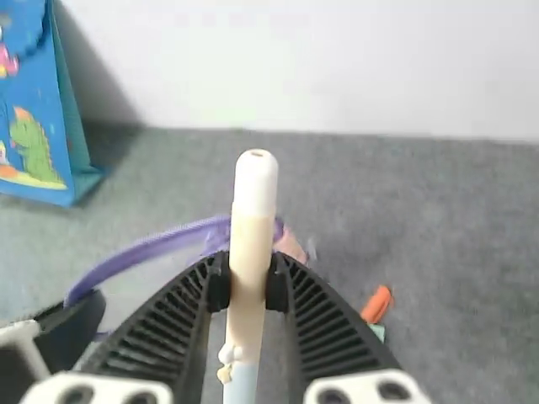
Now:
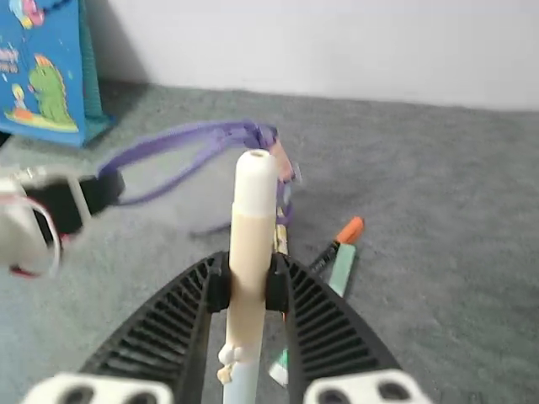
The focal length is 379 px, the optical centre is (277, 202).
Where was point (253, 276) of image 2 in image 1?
moved
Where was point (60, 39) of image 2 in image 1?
[39, 91]
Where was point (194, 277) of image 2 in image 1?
on the gripper
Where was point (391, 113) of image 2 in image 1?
[411, 151]
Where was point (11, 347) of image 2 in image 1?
out of view
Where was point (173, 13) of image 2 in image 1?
[162, 55]
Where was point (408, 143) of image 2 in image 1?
[435, 188]
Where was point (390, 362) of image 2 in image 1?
on the gripper
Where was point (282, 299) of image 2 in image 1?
on the gripper
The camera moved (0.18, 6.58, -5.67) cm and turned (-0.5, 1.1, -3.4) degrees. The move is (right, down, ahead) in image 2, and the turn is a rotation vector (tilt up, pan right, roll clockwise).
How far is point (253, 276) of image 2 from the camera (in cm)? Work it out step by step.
Same point in image 1: it moved, so can't triangulate
Depth by eye ≈ 12.7 cm
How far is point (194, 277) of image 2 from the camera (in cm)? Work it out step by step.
Same point in image 1: it moves with the camera, so can't triangulate
Depth by eye ≈ 11.9 cm
